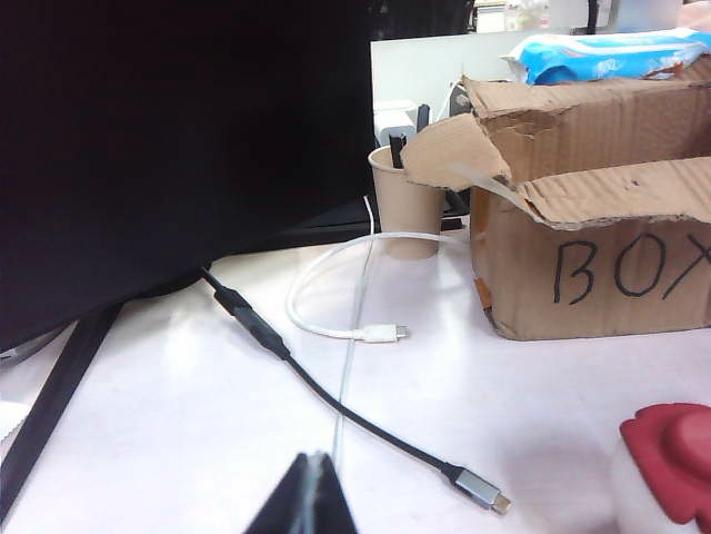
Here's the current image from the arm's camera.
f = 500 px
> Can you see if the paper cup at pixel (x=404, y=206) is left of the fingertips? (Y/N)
N
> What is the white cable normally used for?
Charging or connecting devices
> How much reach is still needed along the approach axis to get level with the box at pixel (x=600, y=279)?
~23.2 centimeters
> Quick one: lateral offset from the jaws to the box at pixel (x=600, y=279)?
right 16.6 centimeters
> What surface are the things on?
They are on a white tabletop.
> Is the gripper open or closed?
The gripper looks closed, with its dark fingertips together.
